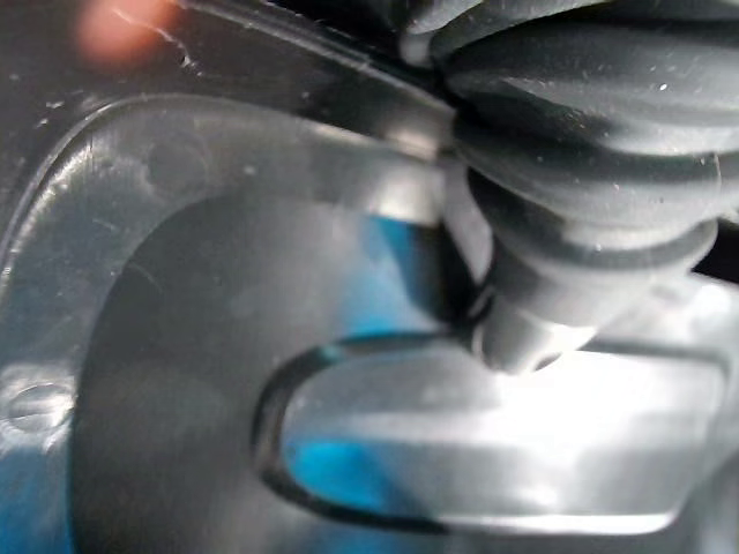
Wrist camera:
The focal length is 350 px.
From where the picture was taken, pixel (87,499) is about 7.4 centimetres away.
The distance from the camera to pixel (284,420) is 9.4 centimetres.
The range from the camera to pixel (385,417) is 10.2 centimetres.
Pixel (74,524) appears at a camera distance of 7.3 centimetres.
